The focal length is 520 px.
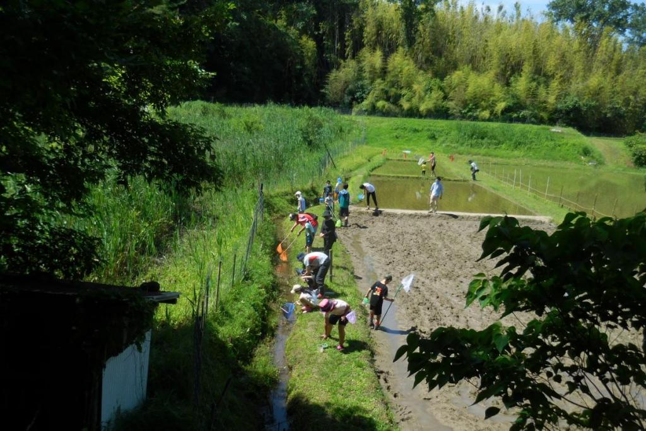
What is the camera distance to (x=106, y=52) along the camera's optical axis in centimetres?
421

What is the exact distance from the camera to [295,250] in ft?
45.0

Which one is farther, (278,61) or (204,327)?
(278,61)

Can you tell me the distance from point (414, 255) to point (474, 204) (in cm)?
765

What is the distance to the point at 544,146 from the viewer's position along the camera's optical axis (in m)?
41.3

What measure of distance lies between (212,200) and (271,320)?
5809 millimetres

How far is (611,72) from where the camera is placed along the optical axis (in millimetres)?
49969

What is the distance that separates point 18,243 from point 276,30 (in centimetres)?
4375

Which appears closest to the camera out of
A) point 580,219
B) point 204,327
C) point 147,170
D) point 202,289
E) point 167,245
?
point 580,219

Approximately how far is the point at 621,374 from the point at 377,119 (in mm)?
41708

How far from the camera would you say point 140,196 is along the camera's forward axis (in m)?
12.4

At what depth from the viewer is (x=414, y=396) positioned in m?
7.70

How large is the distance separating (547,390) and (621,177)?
36587 millimetres

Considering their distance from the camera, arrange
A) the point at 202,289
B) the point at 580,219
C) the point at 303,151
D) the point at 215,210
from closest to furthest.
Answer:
the point at 580,219 < the point at 202,289 < the point at 215,210 < the point at 303,151

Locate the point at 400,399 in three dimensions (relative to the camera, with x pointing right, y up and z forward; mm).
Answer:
(1128, -2688, 7629)

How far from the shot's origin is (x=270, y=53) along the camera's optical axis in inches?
1869

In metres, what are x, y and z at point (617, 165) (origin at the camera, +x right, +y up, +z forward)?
(21.50, 3.64, 38.19)

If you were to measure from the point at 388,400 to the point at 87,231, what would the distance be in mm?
6251

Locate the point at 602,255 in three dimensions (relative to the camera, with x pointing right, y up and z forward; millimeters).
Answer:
(1354, -195, 2529)

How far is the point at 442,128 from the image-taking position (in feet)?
140

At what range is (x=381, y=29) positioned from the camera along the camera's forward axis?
5338cm

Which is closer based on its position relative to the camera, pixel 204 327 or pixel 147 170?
pixel 147 170

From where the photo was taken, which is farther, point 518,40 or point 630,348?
point 518,40
